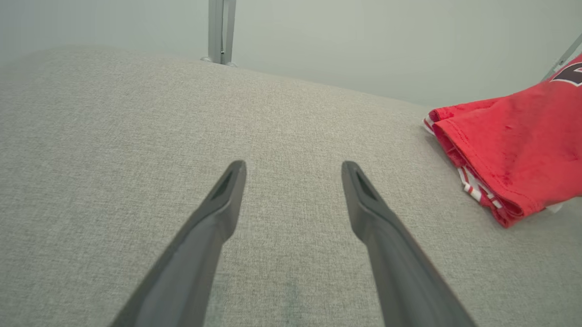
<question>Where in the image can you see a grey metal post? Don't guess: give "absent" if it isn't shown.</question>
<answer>(220, 25)</answer>
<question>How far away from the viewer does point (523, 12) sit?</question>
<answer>About 55.3 centimeters</answer>
